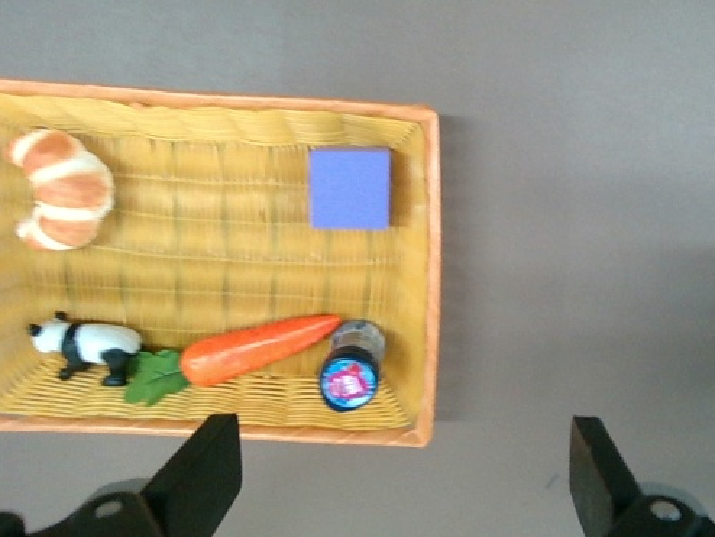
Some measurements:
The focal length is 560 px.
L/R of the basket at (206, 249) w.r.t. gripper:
left
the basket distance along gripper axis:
0.338 m
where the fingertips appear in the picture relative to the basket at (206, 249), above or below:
below
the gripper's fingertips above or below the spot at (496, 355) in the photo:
below
